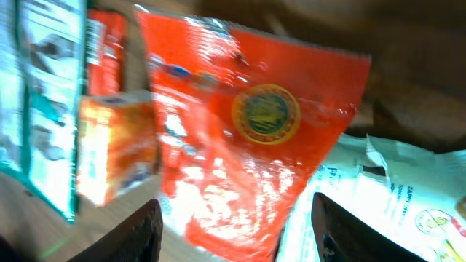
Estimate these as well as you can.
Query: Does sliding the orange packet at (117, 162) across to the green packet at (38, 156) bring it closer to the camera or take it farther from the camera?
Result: Farther.
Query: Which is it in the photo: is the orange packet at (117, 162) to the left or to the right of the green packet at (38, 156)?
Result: Right.
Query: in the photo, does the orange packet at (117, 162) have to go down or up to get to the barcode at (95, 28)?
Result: Up.
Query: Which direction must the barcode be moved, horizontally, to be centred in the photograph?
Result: Right.
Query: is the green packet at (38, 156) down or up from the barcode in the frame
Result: Down.
